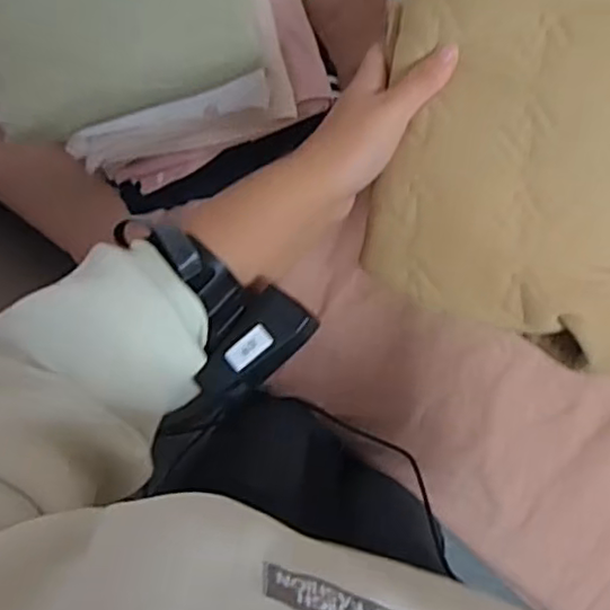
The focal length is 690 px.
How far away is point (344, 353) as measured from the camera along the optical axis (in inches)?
31.87

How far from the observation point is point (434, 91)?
41.2 centimetres

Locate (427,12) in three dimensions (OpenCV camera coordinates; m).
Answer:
(0.074, -0.175, 0.411)

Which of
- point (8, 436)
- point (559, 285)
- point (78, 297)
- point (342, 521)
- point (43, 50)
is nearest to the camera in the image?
point (8, 436)

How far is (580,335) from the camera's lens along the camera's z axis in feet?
1.291

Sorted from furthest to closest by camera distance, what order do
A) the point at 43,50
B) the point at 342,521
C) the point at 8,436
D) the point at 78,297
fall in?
the point at 342,521 > the point at 43,50 > the point at 78,297 > the point at 8,436

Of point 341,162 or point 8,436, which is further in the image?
point 341,162

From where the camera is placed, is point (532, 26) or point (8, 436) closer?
point (8, 436)

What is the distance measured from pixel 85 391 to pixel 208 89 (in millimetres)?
380

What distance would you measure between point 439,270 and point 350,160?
0.085 metres

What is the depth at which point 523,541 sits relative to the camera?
823 mm

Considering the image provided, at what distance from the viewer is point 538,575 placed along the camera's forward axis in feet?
2.698

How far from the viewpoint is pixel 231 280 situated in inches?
15.14

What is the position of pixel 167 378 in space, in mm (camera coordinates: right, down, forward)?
(-72, 38, 372)

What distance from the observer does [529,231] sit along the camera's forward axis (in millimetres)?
396

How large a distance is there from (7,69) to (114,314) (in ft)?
1.163

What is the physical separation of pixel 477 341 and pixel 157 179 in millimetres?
393

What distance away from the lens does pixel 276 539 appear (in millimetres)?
263

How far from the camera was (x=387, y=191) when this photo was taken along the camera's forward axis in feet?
1.378

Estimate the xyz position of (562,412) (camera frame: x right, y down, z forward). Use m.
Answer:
(0.297, 0.124, 0.785)

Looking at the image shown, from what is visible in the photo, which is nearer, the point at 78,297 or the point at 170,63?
the point at 78,297

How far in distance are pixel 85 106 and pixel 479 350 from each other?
482 mm
